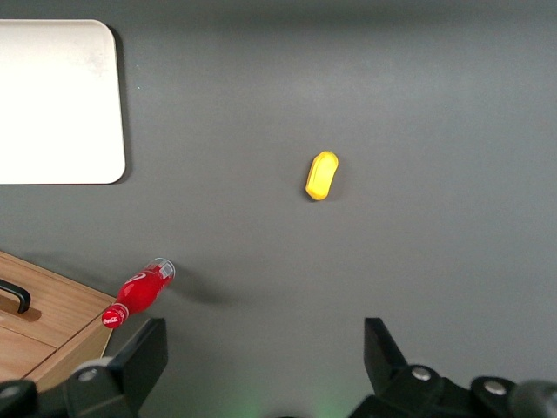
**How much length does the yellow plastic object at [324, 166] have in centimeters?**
8.0cm end to end.

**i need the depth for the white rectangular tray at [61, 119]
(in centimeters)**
Somewhere near 57.2cm.

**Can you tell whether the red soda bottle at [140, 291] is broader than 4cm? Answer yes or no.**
Yes.

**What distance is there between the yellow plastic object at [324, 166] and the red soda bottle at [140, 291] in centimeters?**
Roughly 34.8cm in a straight line.

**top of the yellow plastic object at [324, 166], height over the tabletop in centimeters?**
It reaches 4.2cm.

